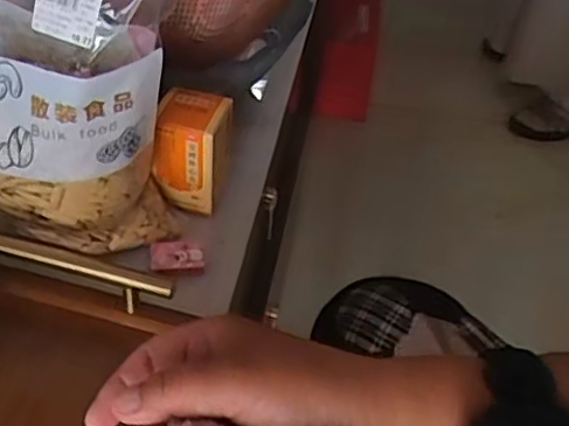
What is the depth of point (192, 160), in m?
0.486
